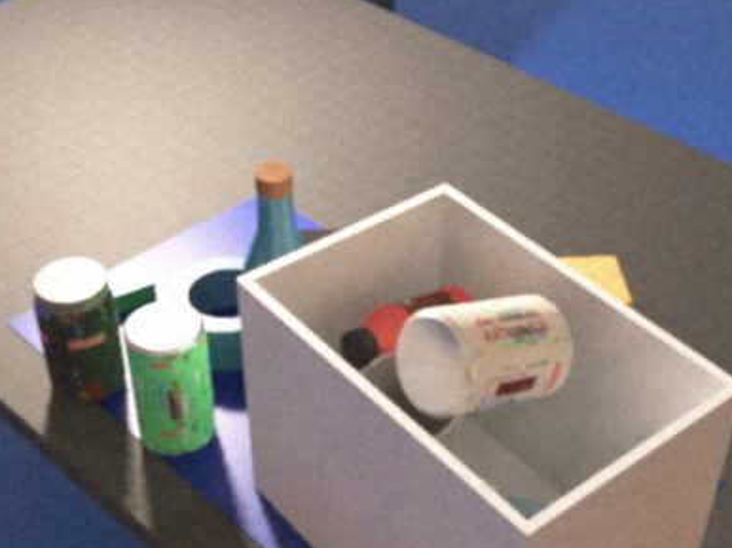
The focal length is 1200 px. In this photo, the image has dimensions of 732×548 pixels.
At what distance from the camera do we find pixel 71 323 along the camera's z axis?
101.4 centimetres

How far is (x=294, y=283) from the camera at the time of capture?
2.945 feet

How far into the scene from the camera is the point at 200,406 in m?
1.005

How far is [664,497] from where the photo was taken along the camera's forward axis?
78.7 centimetres

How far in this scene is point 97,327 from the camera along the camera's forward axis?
40.50 inches

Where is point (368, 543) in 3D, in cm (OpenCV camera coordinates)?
(0.2, 19.5, 86.2)

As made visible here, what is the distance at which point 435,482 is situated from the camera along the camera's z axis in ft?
2.447

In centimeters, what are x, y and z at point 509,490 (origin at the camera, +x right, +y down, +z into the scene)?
(12.0, 18.1, 99.4)

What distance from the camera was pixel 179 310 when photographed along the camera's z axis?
991 mm

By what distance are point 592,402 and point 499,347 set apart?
149mm

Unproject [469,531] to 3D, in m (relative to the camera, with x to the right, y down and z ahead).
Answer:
(0.064, 0.159, 0.735)

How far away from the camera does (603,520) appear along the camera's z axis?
2.433 ft

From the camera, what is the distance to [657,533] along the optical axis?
81.1cm

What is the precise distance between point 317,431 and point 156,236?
1.596ft
